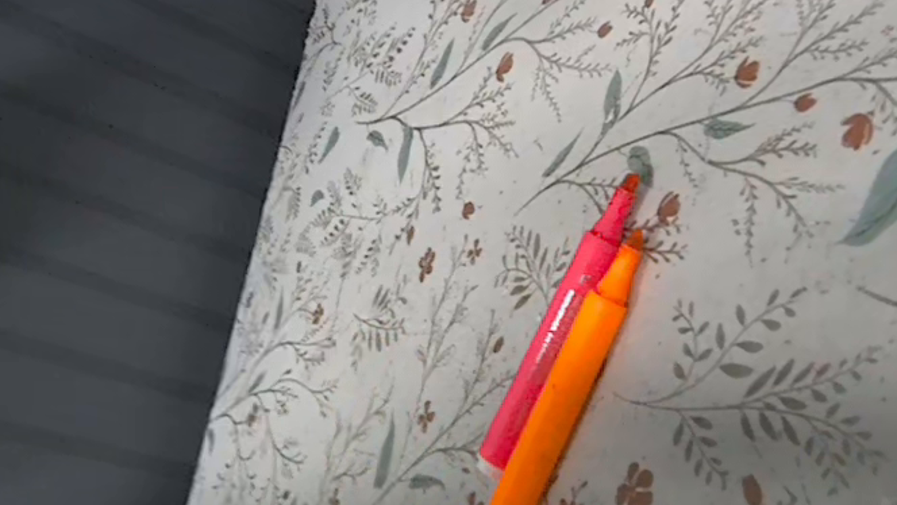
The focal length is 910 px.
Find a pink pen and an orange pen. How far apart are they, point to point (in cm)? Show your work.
Pink pen: at (603, 236), depth ≈ 34.3 cm
Orange pen: at (603, 316), depth ≈ 33.0 cm
Difference across the image ≈ 2.6 cm
Depth difference = 34.3 − 33.0 = 1.3 cm
Distance = √(difference across the image² + depth difference²) = √(2.6² + 1.3²) = 2.9 cm
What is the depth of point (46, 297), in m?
0.69
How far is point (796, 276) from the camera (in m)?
0.28
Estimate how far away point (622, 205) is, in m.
0.34
